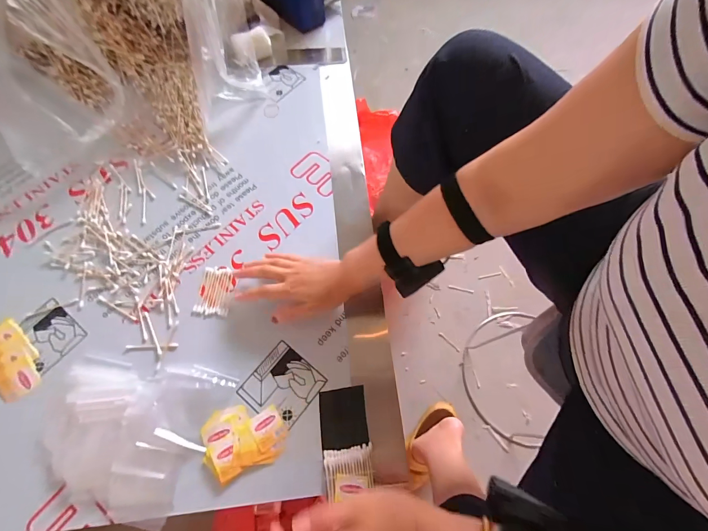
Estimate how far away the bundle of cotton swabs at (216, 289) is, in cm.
49.8
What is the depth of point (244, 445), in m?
0.417
